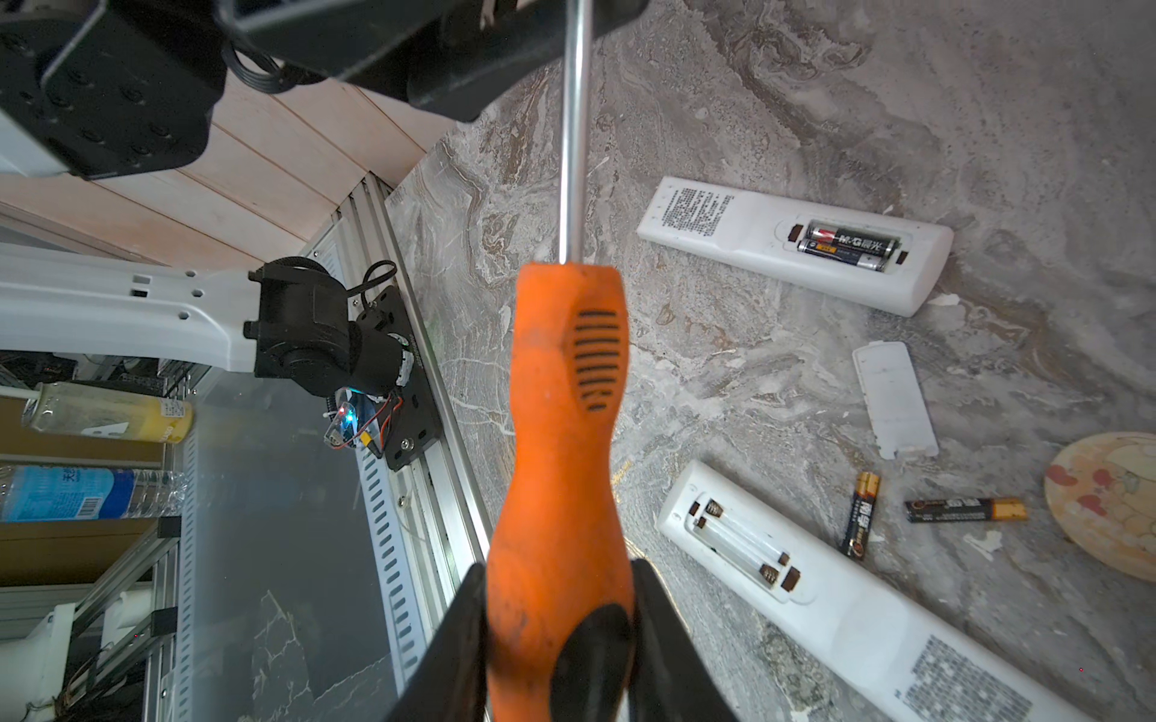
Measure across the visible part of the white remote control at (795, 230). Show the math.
True span ≈ 4.9 cm
Endpoints: (782, 279), (804, 201)
Span in pixels = √((804 - 782)² + (279 - 201)²) = 81 px
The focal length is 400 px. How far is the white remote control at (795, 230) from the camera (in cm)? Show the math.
Distance from the camera = focal length × true span / span in pixels = 400 × 4.9 / 81 = 24.2 cm
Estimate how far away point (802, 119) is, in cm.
29.3
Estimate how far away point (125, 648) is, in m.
0.54
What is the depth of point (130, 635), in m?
0.54
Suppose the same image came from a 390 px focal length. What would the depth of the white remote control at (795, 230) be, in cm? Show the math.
Distance from the camera = focal length × true span / span in pixels = 390 × 4.9 / 81 = 23.6 cm
